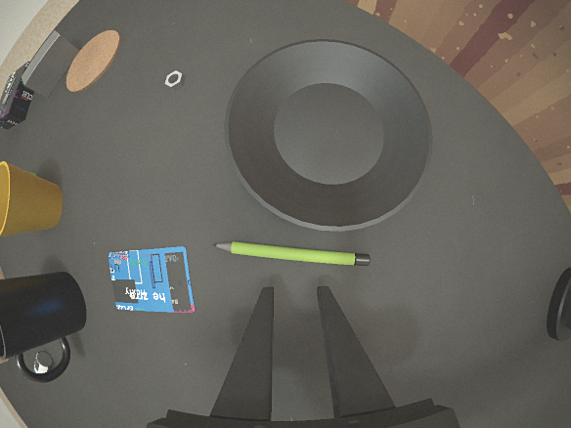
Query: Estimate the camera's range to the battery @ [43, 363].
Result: The camera is 6.6 inches from the battery @ [43, 363].
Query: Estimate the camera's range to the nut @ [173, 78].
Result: The camera is 7.5 inches from the nut @ [173, 78].
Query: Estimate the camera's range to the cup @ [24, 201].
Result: The camera is 5.5 inches from the cup @ [24, 201].
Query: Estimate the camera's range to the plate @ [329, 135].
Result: The camera is 7.0 inches from the plate @ [329, 135].
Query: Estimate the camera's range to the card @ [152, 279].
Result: The camera is 7.2 inches from the card @ [152, 279].
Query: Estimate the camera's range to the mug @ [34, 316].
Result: The camera is 4.7 inches from the mug @ [34, 316].
